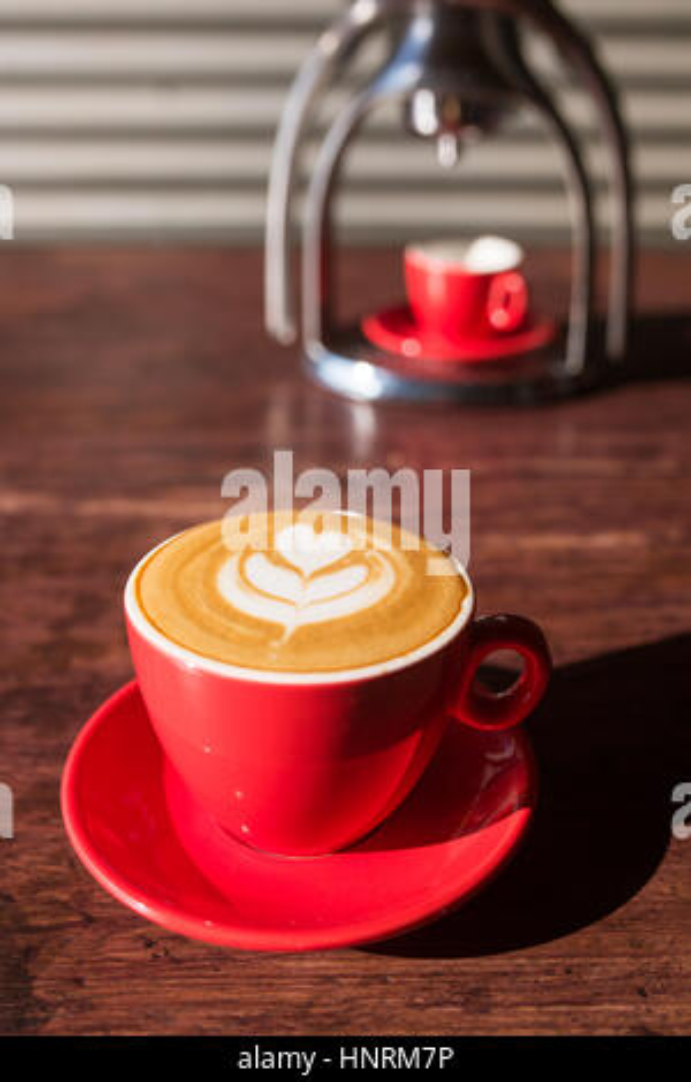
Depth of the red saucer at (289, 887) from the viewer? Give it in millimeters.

That's 479 mm.

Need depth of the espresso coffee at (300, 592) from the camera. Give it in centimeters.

Roughly 49.1 cm.

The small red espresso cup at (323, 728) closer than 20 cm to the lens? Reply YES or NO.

NO.

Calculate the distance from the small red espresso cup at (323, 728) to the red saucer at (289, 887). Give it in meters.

About 0.049 m apart.

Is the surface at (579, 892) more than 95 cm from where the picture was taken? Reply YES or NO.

NO.

